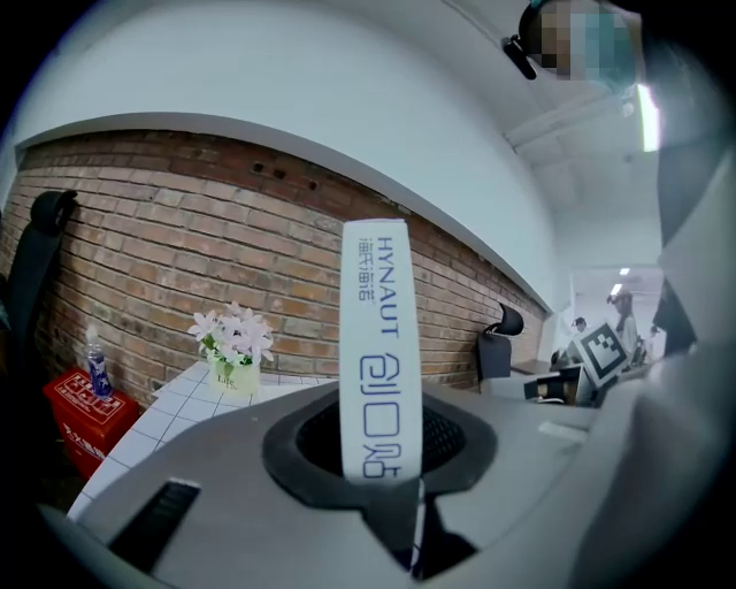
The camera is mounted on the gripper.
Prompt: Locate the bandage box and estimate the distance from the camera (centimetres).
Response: [376, 344], 6.6cm

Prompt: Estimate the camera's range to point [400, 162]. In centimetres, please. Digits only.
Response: 51.3

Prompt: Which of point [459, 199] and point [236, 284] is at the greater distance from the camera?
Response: point [459, 199]

